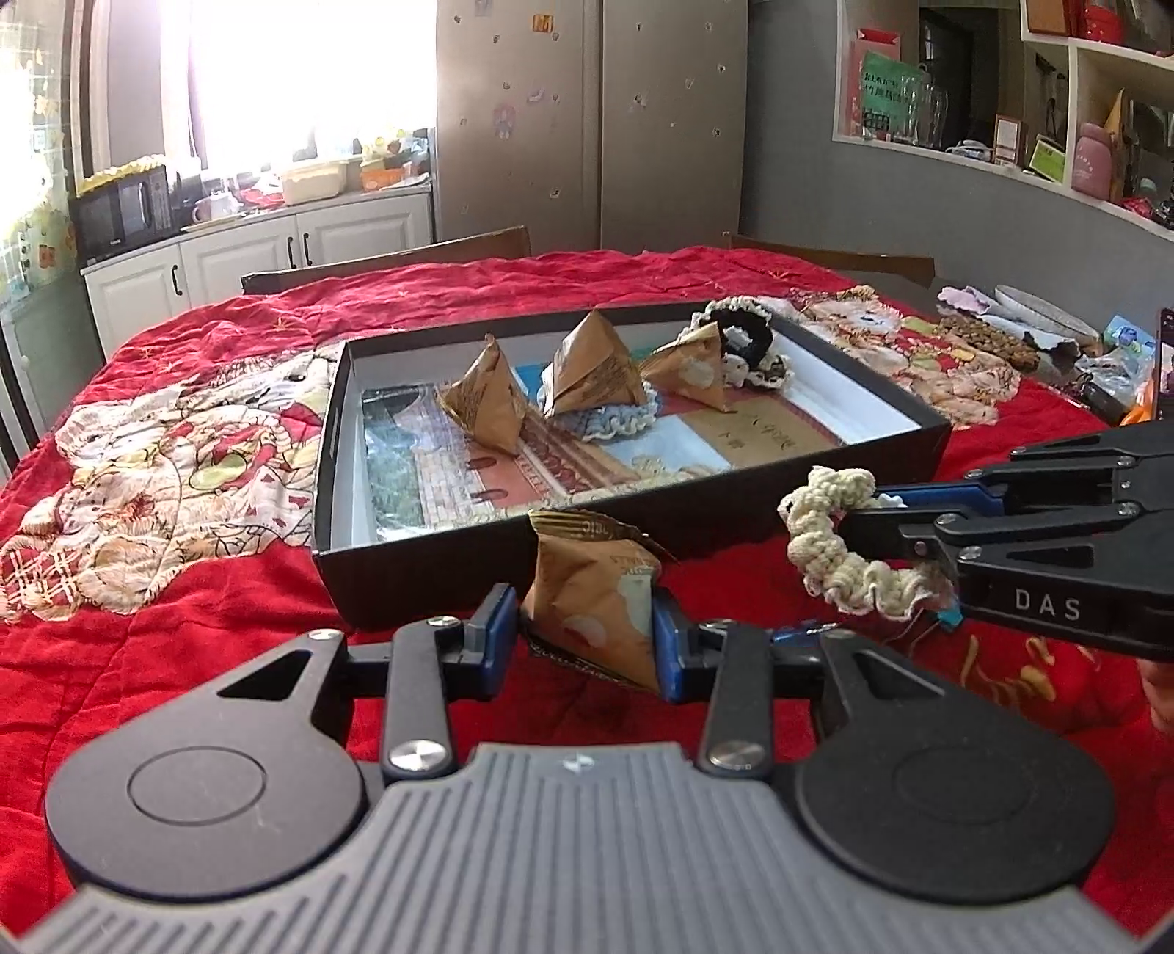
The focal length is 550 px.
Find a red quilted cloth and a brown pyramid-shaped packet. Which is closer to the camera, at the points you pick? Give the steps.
Red quilted cloth: at (226, 610), depth ≈ 19.4 cm
Brown pyramid-shaped packet: at (486, 402), depth ≈ 27.8 cm
Depths: 19.4 < 27.8
Answer: red quilted cloth
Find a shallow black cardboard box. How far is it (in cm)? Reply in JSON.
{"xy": [381, 584], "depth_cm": 18.5}
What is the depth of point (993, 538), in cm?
12.7
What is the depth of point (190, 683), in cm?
16.2
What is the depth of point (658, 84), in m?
1.264
